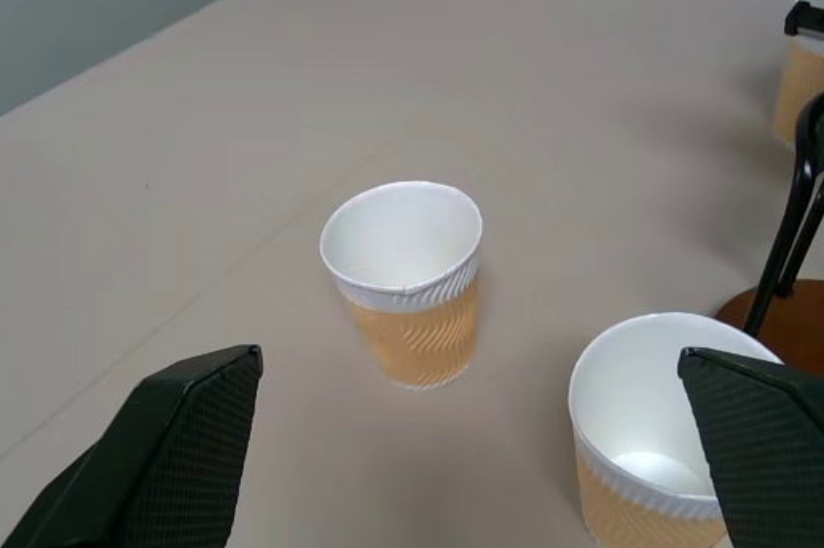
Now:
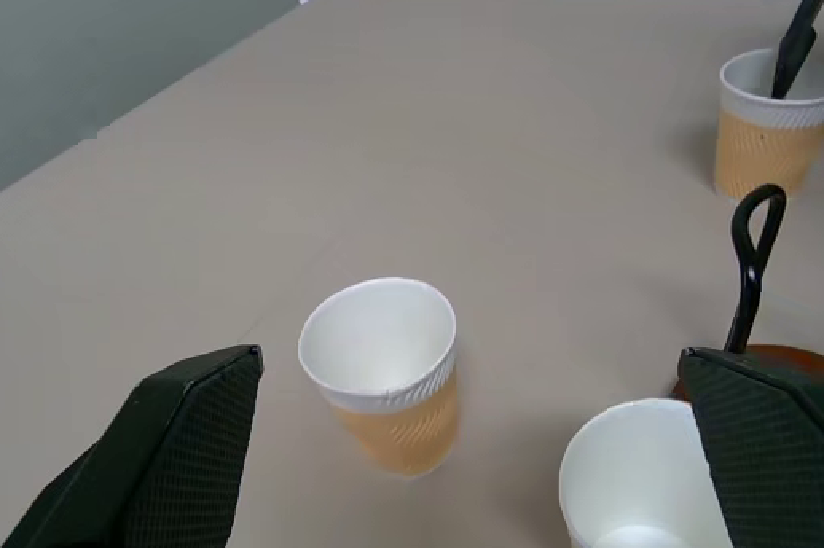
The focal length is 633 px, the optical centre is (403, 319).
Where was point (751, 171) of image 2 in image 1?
hidden
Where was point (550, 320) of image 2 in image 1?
[581, 248]
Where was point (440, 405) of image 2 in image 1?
[458, 312]
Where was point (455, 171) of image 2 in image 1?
[499, 95]
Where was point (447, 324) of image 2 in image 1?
[472, 227]
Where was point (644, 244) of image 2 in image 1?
[689, 180]
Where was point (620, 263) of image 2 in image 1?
[661, 197]
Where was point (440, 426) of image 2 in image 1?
[456, 335]
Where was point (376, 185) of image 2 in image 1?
[417, 104]
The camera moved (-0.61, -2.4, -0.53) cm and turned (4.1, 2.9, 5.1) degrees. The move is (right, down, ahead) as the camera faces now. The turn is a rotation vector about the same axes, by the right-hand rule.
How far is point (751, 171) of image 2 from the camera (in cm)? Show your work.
In image 1: hidden, so can't triangulate
Depth by eye ≈ 40.1 cm
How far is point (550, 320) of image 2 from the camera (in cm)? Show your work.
In image 1: (581, 248)
Lens distortion: small
Corrected for the turn = (581, 248) rotated by (-4.1, -2.9, -5.1) degrees = (541, 280)
Disparity in y = 280 − 320 = -40 px
Pixels from centre = 280 − 319 = -39 px
Depth = (focal length × move down − pixels from centre × move ahead) ÷ disparity = (633 × (-2.4) − (-39) × (-0.53)) ÷ (-40) = (-1519.2 − 20.67) ÷ (-40) = -1539.87 ÷ (-40) = 38.5 cm
